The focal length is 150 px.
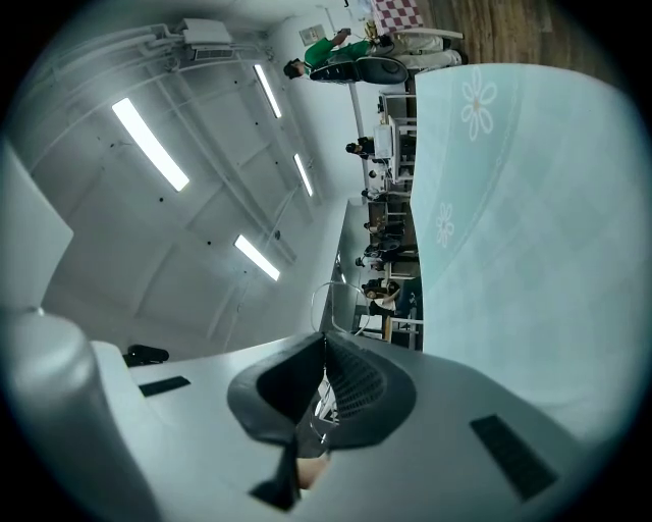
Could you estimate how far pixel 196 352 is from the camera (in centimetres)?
208.7

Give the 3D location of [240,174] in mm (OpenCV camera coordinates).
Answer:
(-1548, -1540, 2429)

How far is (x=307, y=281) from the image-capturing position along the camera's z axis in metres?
3.87

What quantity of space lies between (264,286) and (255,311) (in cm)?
62.3

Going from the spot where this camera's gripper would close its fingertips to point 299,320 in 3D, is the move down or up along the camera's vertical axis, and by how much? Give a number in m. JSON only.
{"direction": "down", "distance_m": 1.373}

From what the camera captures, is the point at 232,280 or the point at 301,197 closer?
the point at 232,280

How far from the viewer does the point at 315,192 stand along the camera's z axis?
191.14 inches

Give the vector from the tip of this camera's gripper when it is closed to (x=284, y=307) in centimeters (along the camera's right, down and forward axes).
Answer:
(-98.3, 113.3, 350.1)

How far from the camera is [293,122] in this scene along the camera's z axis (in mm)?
3101

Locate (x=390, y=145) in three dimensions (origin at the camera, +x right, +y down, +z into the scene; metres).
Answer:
(0.855, -1.485, 1.668)

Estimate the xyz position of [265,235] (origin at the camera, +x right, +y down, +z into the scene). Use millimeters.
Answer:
(-1441, -571, 3552)

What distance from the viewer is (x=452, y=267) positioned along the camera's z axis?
37.3 cm

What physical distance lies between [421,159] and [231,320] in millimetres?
3813

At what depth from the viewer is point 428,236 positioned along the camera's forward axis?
60.9 centimetres

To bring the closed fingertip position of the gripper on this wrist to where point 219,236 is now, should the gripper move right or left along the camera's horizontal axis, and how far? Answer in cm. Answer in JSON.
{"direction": "left", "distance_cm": 193.7}

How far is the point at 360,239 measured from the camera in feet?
17.65

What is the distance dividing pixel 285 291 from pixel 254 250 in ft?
6.02

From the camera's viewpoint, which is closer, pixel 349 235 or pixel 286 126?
pixel 286 126

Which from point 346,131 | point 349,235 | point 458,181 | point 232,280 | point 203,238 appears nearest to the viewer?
point 458,181

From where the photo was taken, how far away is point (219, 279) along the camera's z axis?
2595 millimetres

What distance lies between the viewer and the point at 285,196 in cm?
393.8

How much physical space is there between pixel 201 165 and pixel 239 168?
70.8 cm

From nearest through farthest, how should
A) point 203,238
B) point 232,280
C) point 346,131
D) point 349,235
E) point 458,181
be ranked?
1. point 458,181
2. point 203,238
3. point 232,280
4. point 346,131
5. point 349,235

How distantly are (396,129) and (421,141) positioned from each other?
1.34 meters

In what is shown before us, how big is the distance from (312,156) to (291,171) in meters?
0.97

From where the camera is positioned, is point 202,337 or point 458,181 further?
point 202,337

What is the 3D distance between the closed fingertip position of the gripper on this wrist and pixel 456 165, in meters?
0.52
